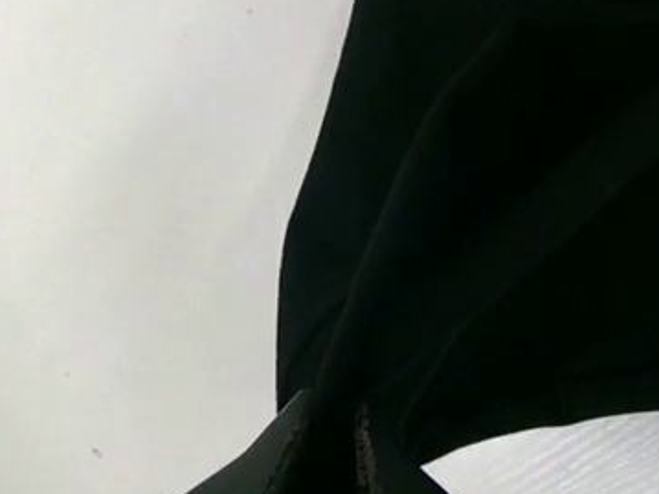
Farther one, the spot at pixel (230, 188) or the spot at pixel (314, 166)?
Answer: spot at pixel (230, 188)
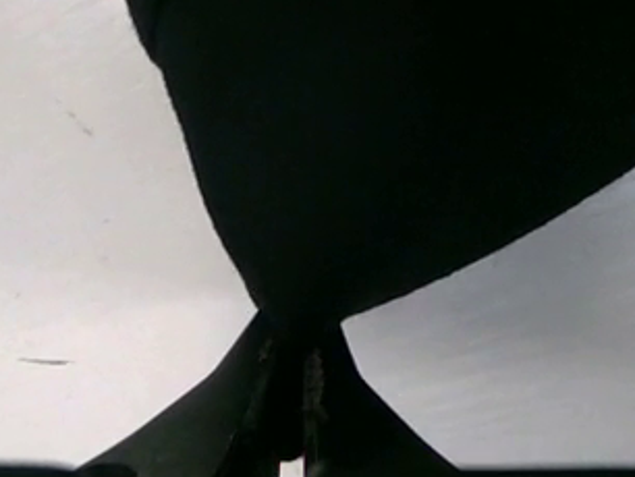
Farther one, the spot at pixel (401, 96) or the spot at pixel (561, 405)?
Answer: spot at pixel (561, 405)
